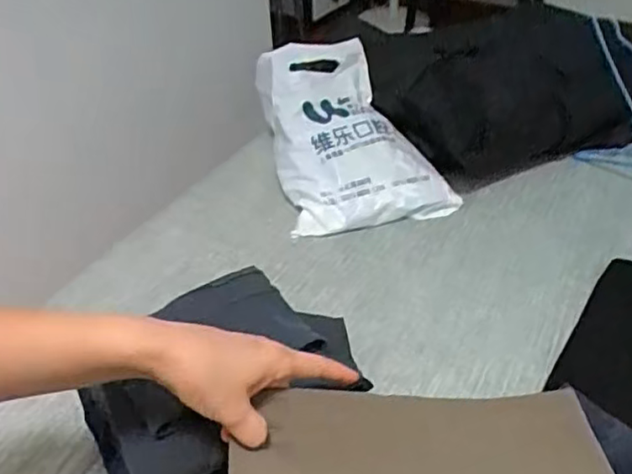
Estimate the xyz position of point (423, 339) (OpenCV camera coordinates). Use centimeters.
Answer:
(11.3, 10.7, 66.1)

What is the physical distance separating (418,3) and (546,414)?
7.778 ft

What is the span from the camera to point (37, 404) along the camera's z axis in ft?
1.970

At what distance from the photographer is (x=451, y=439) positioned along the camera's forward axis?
0.502 meters

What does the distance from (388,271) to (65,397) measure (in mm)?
372

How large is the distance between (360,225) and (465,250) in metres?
0.136

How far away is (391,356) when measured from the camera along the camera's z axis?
0.652 metres

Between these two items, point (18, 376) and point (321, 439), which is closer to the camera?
point (18, 376)

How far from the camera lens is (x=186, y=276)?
756 mm

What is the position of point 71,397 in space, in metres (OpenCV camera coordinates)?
(-0.228, 0.149, 0.601)

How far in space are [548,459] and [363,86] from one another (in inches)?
23.46

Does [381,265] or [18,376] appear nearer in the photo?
[18,376]

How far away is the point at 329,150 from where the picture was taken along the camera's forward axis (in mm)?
850

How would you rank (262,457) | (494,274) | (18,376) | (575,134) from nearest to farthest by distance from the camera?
1. (18,376)
2. (262,457)
3. (494,274)
4. (575,134)

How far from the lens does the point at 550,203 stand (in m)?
0.864

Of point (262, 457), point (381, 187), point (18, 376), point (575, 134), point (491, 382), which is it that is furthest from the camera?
point (575, 134)

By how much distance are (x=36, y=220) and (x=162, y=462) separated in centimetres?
68.3

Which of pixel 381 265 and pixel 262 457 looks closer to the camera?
pixel 262 457

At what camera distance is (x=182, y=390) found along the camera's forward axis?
422mm

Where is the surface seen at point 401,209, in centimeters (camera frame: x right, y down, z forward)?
(11.2, -3.6, 83.1)

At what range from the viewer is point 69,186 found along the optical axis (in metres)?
0.928

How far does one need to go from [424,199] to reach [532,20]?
358mm

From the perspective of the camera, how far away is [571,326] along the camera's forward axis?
2.190ft
